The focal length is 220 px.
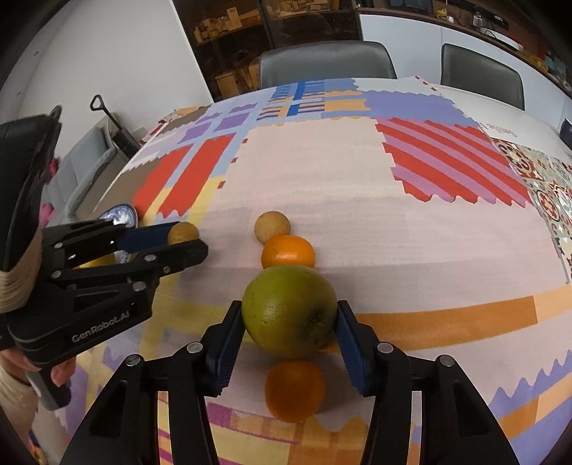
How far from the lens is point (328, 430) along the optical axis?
93 mm

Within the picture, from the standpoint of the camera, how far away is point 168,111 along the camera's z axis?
1323 millimetres

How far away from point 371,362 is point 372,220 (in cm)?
12.3

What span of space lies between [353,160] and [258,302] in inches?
7.35

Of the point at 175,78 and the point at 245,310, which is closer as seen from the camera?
the point at 245,310

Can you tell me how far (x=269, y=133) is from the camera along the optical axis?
0.944 ft

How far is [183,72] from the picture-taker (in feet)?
3.452

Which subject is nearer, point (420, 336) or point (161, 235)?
point (420, 336)

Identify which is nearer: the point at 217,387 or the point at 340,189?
the point at 217,387

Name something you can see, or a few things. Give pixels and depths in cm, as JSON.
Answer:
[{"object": "large green fruit", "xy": [289, 311], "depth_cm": 8.8}]

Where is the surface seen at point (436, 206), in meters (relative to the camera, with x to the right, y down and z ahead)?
(0.129, -0.035, 0.160)

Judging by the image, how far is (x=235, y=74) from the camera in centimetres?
94.3

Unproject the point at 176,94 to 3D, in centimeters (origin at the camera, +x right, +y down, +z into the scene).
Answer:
(-85.1, -114.5, 120.4)

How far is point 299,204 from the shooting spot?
7.60 inches

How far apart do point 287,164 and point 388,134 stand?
138 millimetres

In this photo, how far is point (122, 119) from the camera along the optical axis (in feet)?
4.278

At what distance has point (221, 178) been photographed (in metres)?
0.246
